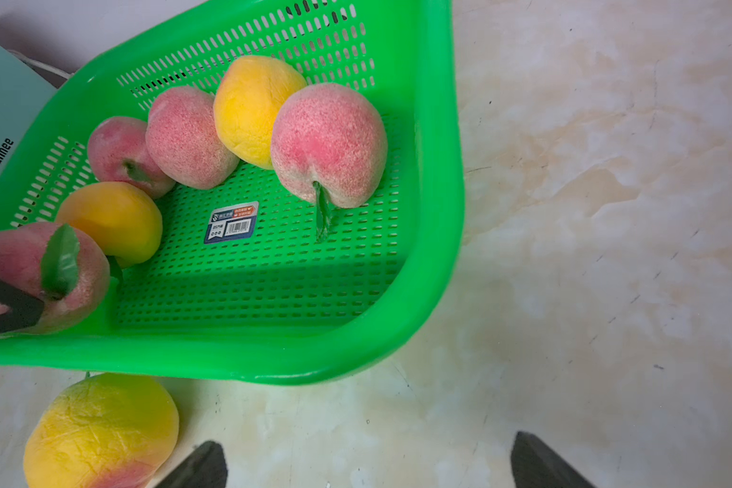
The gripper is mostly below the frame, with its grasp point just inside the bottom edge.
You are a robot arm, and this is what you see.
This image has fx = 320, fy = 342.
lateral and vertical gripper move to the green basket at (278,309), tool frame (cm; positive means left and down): +7, +4
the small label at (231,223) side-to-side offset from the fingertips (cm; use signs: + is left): +13
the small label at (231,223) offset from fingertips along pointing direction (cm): 22
